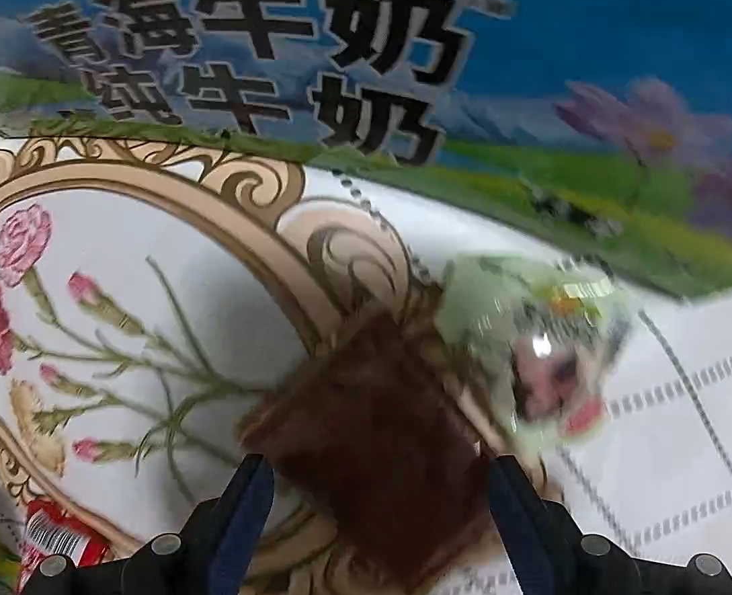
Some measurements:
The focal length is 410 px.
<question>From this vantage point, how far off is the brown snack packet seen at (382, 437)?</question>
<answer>0.13m</answer>
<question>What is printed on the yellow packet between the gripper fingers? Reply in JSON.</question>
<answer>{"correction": "The item between the gripper fingers is dark brown, not yellow, and no print is clearly visible on it."}</answer>
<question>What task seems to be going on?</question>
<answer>Picking up a small item from the table</answer>
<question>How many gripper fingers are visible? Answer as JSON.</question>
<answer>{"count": 2}</answer>
